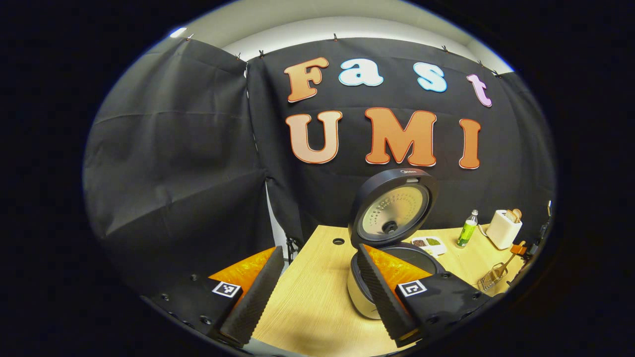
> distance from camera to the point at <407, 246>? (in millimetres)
Roughly 361 mm from the viewpoint.
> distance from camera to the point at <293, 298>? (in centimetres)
The depth is 34.7 cm.
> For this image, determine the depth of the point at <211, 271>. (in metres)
Estimated at 0.518 m.
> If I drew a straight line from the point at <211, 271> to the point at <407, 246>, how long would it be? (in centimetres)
Roughly 84.1 cm in a straight line.
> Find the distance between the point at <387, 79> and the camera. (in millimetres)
About 588 mm from the camera.
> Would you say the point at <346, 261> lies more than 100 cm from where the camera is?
No.
